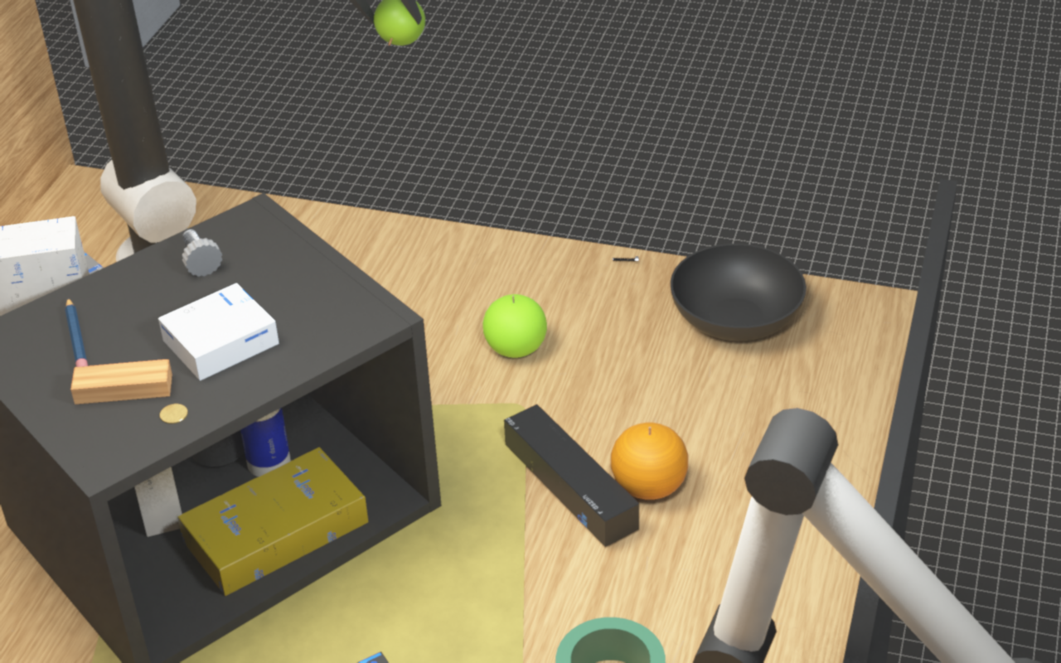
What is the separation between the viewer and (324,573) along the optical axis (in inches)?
71.55

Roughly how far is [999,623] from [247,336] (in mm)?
1566

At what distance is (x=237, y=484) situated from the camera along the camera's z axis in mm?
1906

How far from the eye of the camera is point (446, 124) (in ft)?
12.897

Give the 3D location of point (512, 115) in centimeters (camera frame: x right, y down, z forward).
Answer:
(-4.0, -48.7, 395.0)

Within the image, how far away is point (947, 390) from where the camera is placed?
3196 mm

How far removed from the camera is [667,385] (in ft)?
6.665

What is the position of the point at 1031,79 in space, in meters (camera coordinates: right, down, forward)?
(1.141, -0.573, 3.989)

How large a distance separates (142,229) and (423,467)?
52.3 cm

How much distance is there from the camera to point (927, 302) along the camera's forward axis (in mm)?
1879

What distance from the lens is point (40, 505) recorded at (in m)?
1.719

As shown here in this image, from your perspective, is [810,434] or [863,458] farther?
[863,458]

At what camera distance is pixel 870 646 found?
5.114 ft

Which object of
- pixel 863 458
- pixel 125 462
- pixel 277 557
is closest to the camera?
pixel 125 462

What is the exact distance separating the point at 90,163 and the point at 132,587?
2232mm

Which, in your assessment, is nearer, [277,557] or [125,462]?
[125,462]

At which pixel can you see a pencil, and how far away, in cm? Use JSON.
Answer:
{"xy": [75, 335], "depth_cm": 170.7}

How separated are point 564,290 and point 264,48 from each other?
224.2 cm
